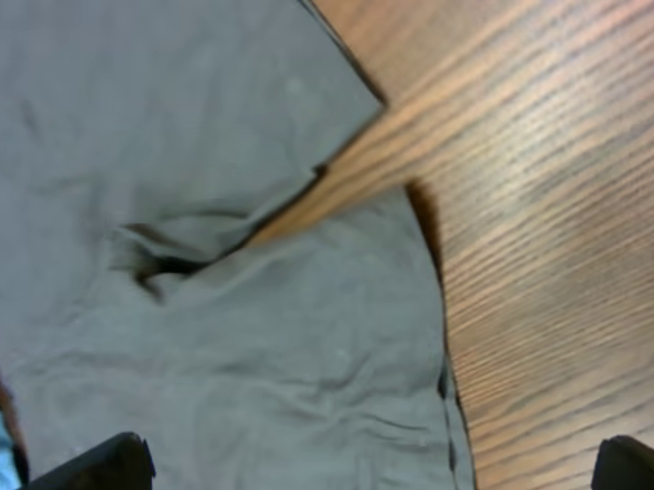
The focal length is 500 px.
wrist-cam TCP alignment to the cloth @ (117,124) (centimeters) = left: 18, up: 2
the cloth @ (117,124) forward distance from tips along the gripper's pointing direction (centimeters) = 29
